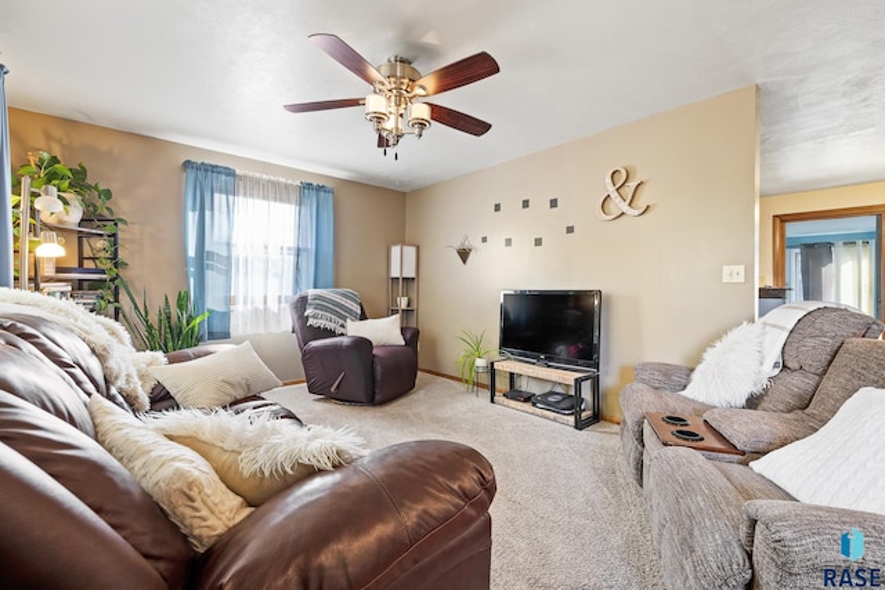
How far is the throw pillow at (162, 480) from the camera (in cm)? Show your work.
Edges: (91, 396), (226, 531)
Actual size ≈ 35.7 cm
Apparent size = √((226 - 91)² + (531 - 396)²) = 191 px
Focal length ≈ 380 px
Depth = focal length × actual size / apparent size = 380 × 35.7 / 191 = 71.0 cm
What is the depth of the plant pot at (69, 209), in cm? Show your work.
Edges: (48, 217), (82, 217)
Actual size ≈ 24.9 cm
Apparent size = 82 - 48 = 34 px
Depth = focal length × actual size / apparent size = 380 × 24.9 / 34 = 278.3 cm
